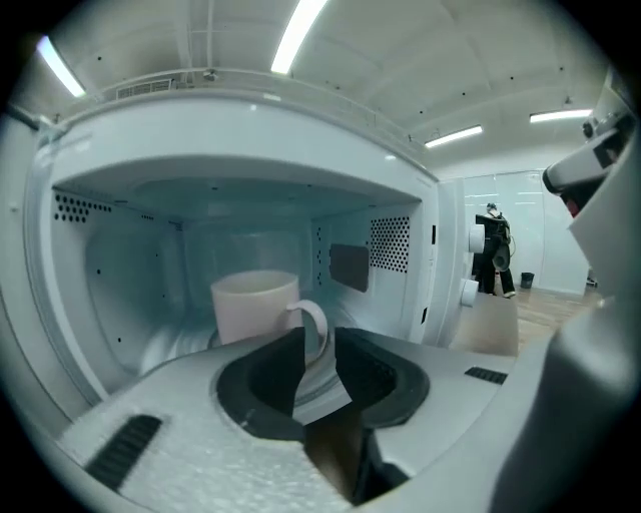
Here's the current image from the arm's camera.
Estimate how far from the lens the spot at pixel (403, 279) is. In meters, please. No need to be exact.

It's 0.16 m away.

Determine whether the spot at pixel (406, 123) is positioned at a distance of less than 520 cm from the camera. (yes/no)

yes

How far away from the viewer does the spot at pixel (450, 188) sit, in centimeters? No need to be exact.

Its depth is about 13 cm.

